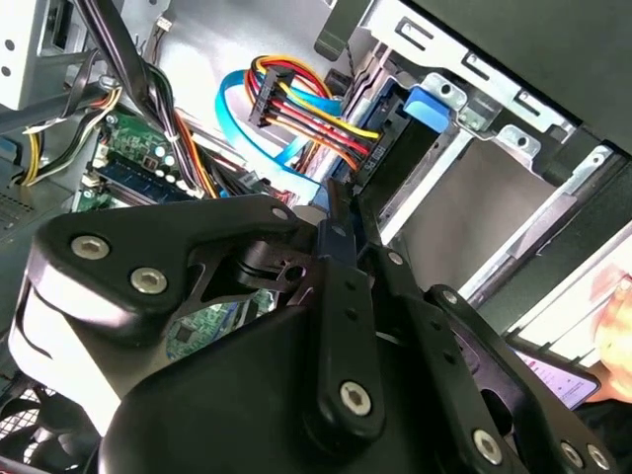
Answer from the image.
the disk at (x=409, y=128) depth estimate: 15 cm.
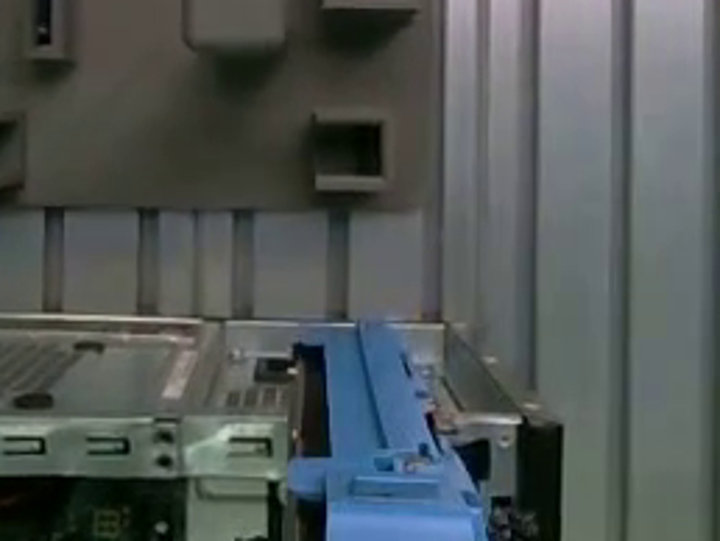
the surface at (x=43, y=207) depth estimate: 46 cm.
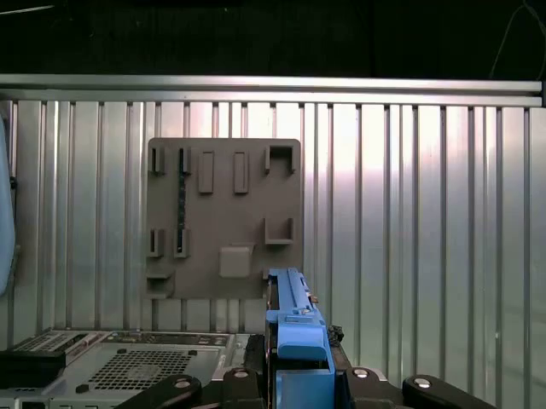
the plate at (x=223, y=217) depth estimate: 45 cm.
